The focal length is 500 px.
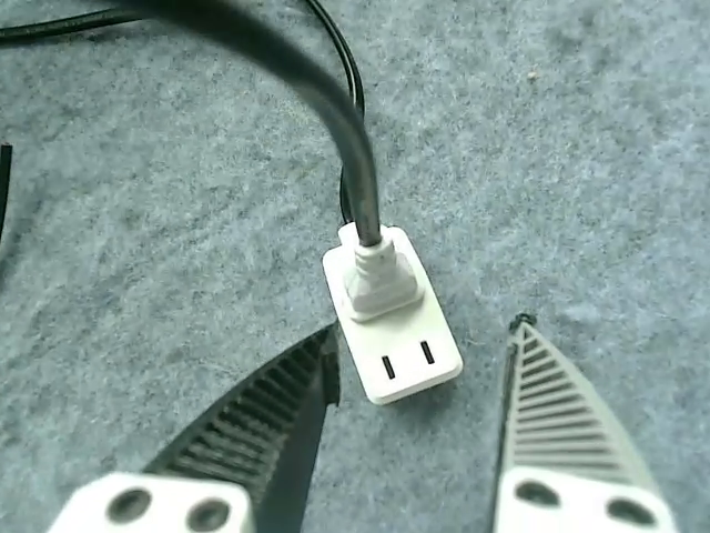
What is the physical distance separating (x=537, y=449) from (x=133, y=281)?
137mm

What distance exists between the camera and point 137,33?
0.622 feet

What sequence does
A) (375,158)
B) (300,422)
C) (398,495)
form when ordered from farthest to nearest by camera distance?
(375,158) → (398,495) → (300,422)

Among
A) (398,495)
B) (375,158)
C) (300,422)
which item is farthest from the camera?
(375,158)

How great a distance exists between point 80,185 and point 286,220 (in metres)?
0.07

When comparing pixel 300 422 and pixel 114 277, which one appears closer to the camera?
pixel 300 422

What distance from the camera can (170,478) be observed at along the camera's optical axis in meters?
0.08

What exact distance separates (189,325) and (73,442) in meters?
0.05

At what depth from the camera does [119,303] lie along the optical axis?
0.17 m

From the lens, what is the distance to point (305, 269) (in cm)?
16.8

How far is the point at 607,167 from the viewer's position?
172mm

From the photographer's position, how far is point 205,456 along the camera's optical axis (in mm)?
86

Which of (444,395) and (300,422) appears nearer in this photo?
(300,422)

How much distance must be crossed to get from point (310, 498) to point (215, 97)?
0.14 m

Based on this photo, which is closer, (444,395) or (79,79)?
(444,395)

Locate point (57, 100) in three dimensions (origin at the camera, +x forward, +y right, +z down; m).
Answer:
(0.185, -0.110, -0.061)

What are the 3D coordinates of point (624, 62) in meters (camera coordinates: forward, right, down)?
(0.179, 0.096, -0.073)

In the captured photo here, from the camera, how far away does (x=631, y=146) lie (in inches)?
6.82

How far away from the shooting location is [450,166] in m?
0.17

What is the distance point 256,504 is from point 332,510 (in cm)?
8.5

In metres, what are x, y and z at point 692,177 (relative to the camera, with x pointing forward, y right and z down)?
(0.171, 0.115, -0.031)

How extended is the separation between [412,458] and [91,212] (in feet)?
0.45

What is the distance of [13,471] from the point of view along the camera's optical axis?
0.16m
